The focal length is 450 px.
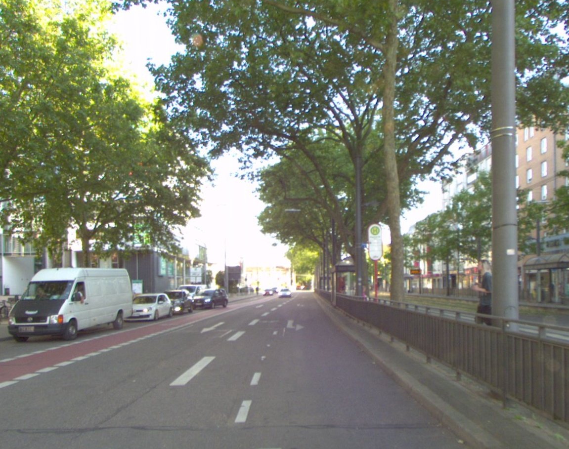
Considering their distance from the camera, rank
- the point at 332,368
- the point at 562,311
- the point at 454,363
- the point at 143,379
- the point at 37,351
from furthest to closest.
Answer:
1. the point at 562,311
2. the point at 37,351
3. the point at 332,368
4. the point at 143,379
5. the point at 454,363

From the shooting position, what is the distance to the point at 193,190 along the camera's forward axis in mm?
38283

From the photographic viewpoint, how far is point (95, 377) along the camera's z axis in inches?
333

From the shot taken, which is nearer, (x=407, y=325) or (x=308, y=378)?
(x=308, y=378)

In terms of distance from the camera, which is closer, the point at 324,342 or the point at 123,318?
the point at 324,342

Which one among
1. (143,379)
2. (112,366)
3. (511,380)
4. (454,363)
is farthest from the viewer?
(112,366)

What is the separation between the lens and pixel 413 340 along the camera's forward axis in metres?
8.36

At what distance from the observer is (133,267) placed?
5883 centimetres

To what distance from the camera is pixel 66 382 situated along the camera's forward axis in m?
8.02

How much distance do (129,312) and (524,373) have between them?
17.8 m

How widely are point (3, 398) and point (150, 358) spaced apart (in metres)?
3.92

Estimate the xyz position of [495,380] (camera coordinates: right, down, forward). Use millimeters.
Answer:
(2356, 1758, 4883)

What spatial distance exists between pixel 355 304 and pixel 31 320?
1095cm

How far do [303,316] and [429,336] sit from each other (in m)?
16.5

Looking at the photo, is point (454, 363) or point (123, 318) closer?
point (454, 363)

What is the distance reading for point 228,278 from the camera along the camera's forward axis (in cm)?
6657

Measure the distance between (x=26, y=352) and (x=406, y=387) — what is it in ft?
36.0

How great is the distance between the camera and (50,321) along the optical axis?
44.9ft

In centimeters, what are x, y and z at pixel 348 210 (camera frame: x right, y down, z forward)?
(686, -134, 5024)

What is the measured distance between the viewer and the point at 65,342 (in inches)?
555

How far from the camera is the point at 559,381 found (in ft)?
12.3

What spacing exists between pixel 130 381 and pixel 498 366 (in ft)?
20.7

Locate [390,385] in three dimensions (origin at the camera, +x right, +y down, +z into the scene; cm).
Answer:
(171, 262, 706)
